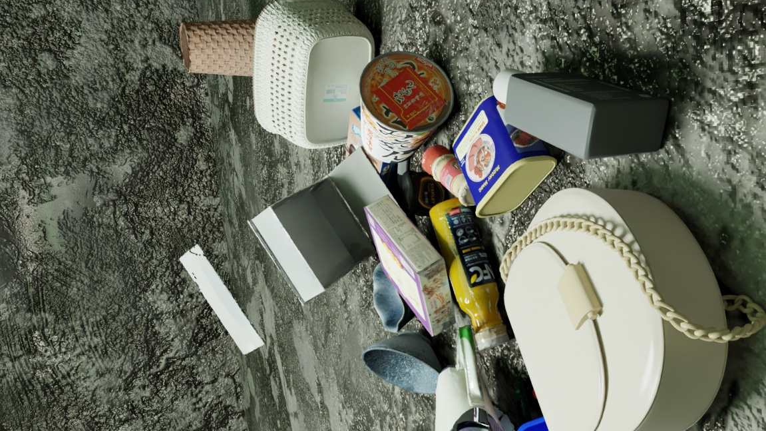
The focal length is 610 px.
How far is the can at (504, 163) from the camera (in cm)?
67.2
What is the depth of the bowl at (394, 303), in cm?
96.0
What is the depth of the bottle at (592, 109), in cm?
55.5
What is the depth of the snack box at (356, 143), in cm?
96.4
